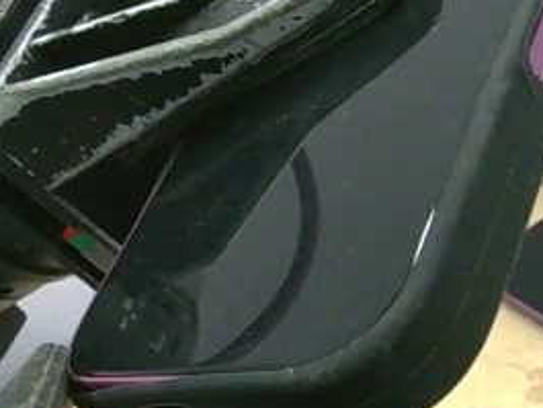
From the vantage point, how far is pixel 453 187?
0.321 ft

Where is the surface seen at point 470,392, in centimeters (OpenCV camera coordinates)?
(9.8, 9.6, 45.8)

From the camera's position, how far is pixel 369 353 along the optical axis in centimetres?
9.1

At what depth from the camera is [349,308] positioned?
0.316 ft

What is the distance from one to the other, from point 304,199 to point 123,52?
0.225 ft

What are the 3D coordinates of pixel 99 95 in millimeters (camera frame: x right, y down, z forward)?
(-30, -19, 154)

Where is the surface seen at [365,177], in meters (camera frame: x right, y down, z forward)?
(0.011, -0.003, 0.110)

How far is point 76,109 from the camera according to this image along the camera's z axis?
0.156 m

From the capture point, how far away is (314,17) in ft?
0.450

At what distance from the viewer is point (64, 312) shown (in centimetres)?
66.4

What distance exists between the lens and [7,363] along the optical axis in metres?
0.654

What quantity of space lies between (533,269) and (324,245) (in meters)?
0.425

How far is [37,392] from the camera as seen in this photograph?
0.113 m

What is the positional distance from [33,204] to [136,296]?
0.060 m

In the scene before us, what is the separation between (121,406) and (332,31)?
0.064 metres

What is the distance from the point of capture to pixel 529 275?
506 mm
